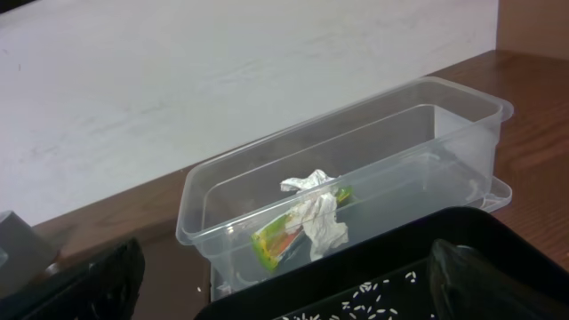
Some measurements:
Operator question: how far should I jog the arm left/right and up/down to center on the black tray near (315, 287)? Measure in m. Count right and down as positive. [0.029, 0.142]
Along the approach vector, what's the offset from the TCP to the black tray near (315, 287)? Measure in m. 0.116
